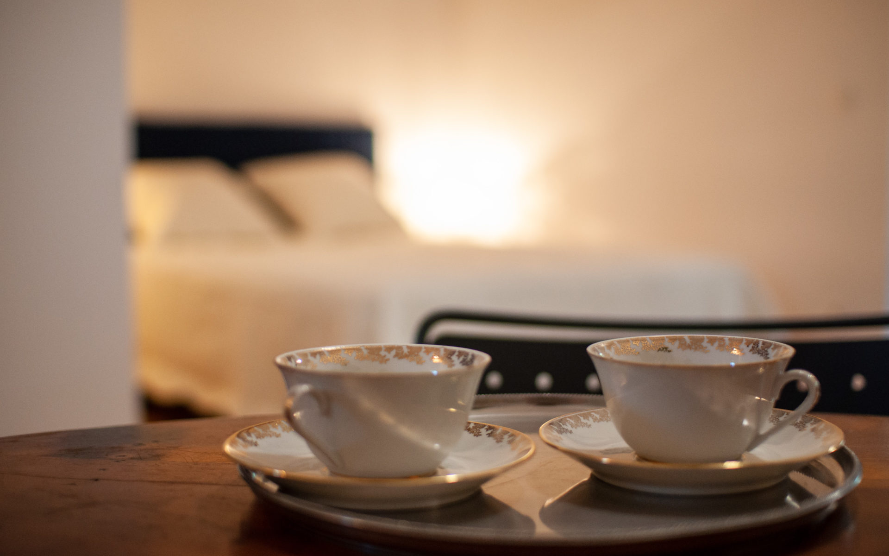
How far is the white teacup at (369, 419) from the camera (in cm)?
47.3
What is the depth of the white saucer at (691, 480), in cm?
50.4
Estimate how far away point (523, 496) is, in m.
0.461
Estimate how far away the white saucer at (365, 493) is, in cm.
50.0
